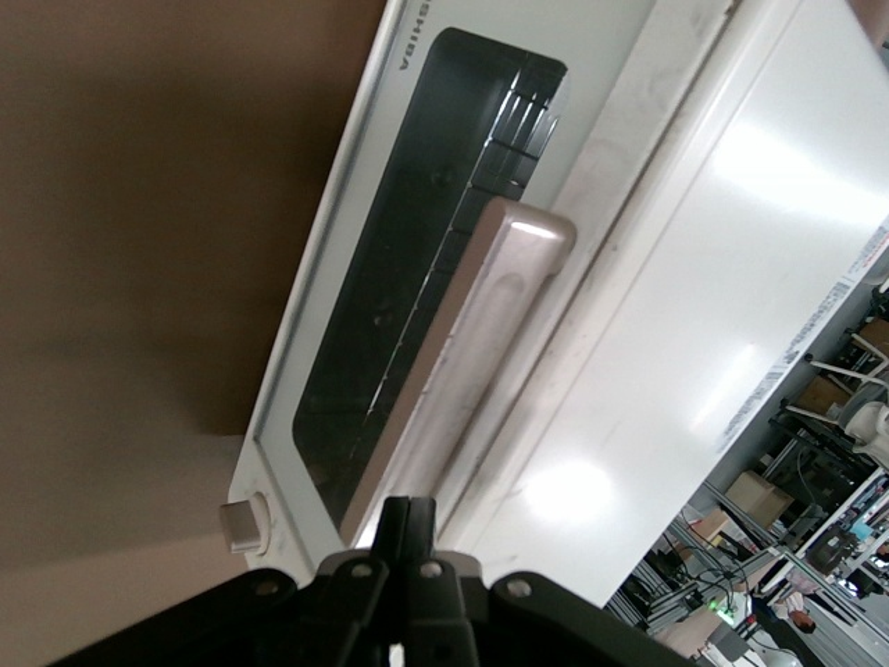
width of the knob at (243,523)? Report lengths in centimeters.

Approx. 2.9 cm

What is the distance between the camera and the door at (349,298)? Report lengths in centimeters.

Approx. 26.3 cm

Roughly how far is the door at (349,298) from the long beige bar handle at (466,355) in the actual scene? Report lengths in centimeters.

Approx. 11.8 cm

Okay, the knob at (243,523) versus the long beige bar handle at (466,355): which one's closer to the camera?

The long beige bar handle

